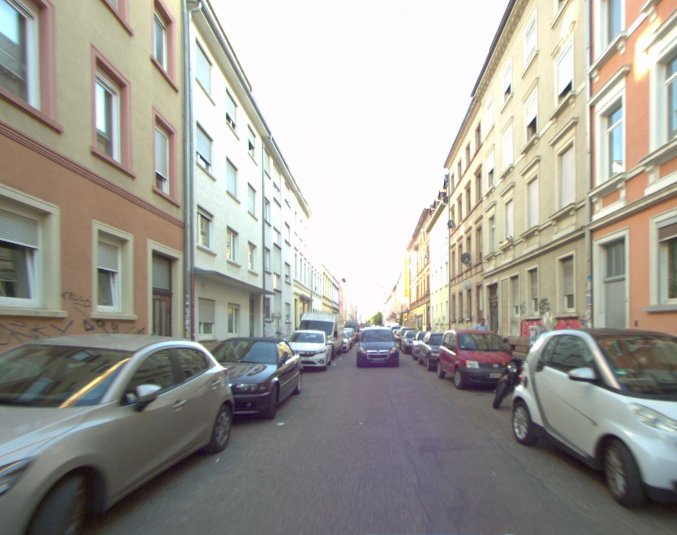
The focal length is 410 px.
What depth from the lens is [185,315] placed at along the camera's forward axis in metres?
12.2

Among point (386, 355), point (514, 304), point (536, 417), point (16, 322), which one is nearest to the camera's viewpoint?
point (536, 417)

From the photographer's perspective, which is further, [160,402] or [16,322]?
[16,322]

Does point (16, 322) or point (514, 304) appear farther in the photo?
point (514, 304)

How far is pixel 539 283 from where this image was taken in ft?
48.1

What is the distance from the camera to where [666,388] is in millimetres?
4178

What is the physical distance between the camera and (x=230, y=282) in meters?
14.6

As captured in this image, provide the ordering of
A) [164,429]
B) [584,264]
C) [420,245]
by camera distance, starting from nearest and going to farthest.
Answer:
[164,429] → [584,264] → [420,245]

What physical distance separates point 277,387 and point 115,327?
14.4 feet

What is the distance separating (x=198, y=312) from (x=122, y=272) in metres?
4.01

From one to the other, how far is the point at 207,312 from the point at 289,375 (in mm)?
7105

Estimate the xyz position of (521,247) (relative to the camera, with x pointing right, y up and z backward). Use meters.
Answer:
(7.68, 0.79, -16.75)

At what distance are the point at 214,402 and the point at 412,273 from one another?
61137 mm

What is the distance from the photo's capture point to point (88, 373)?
364cm

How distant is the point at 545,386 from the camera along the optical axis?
4437mm

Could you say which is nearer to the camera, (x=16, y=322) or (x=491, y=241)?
(x=16, y=322)

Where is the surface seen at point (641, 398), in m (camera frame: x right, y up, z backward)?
(2.81, -1.20, -3.42)

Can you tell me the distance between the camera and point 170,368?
4.32m

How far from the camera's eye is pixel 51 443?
2.80m

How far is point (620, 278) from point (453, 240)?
70.0 ft

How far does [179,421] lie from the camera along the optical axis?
13.4ft

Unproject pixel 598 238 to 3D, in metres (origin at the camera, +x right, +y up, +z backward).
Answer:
(7.17, 0.79, -10.91)

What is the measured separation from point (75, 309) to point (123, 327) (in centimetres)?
150
